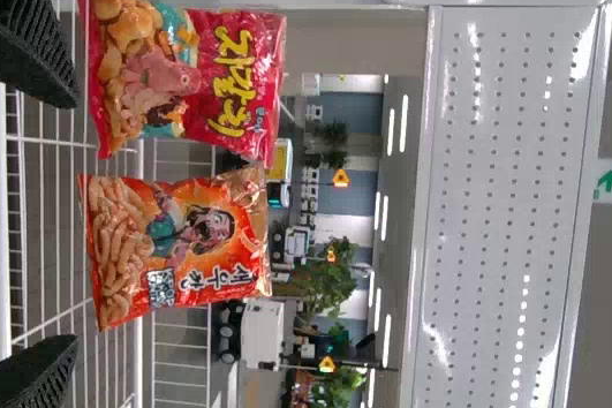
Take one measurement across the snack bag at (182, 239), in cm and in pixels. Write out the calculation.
Actual size: about 20.3 cm
Endpoints: (88, 253), (267, 228)
Size in the image = sqrt((267 - 88)^2 + (253 - 228)^2) = 181 px
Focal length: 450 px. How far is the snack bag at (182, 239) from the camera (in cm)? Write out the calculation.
Depth = focal length * actual size / size in the image = 450 * 20.3 / 181 = 50.5 cm
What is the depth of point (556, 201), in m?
0.508
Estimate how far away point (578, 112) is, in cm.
49.4
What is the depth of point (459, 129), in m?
0.512
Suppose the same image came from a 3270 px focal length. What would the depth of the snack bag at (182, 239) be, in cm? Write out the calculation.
Depth = focal length * actual size / size in the image = 3270 * 20.3 / 181 = 366.7 cm
